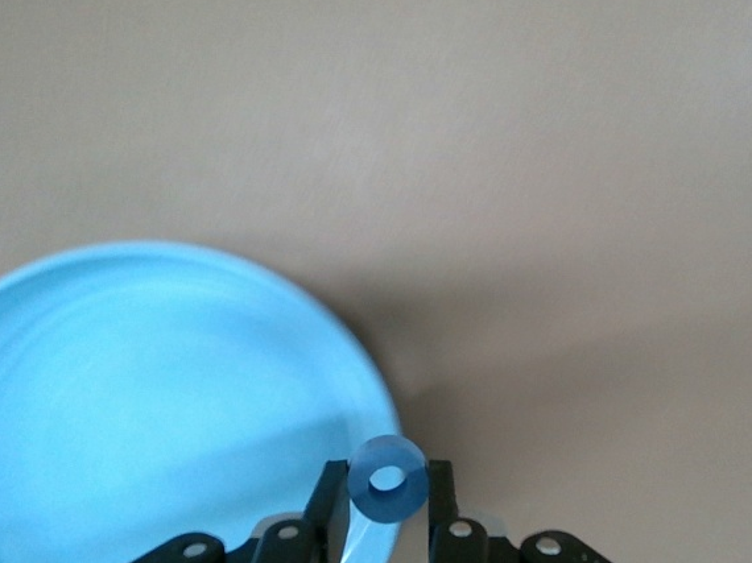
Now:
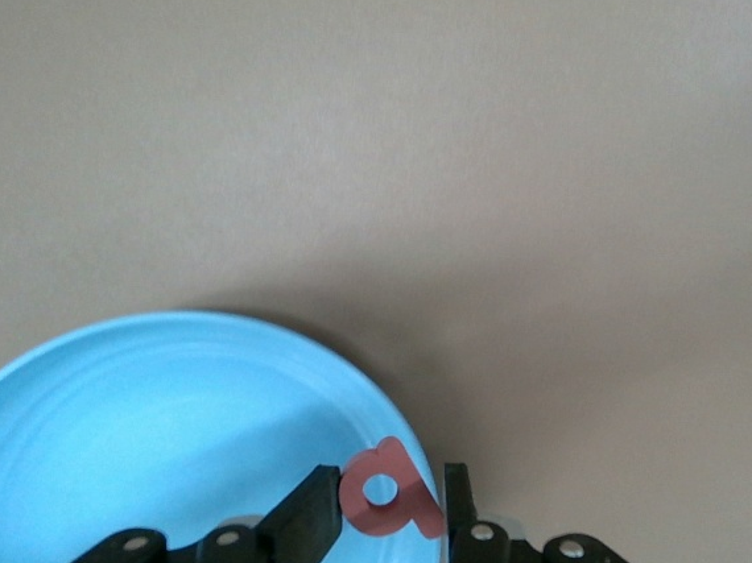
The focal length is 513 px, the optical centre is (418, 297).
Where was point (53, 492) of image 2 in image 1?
[37, 410]
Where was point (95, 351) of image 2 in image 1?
[88, 278]
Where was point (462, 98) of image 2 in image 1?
[471, 68]
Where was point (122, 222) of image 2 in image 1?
[127, 157]
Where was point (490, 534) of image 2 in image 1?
on the gripper
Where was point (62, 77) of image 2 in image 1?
[83, 10]
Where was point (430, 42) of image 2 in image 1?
[445, 10]
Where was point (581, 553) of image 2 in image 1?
on the gripper
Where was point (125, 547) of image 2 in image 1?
on the gripper
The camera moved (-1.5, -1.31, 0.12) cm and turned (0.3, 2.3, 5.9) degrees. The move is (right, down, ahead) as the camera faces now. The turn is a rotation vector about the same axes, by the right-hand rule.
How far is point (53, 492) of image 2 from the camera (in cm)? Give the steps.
In image 1: (37, 410)
Lens distortion: small
With the camera's turn undone = (37, 410) rotated by (-0.3, -2.3, -5.9) degrees = (18, 457)
Shift in x = 18 - 53 = -35 px
Pixels from centre = 18 - 418 = -400 px
Depth = (focal length * move right - pixels from centre * move ahead) / shift = (513 * (-1.5) - (-400) * 0.12) / (-35) = (-769.5 - (-48)) / (-35) = -721.5 / (-35) = 20.6 cm
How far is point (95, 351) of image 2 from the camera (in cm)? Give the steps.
In image 1: (88, 278)
Lens distortion: small
With the camera's turn undone = (88, 278) rotated by (-0.3, -2.3, -5.9) degrees = (58, 316)
Shift in x = 58 - 95 = -37 px
Pixels from centre = 58 - 418 = -360 px
Depth = (focal length * move right - pixels from centre * move ahead) / shift = (513 * (-1.5) - (-360) * 0.12) / (-37) = (-769.5 - (-43.2)) / (-37) = -726.3 / (-37) = 19.6 cm
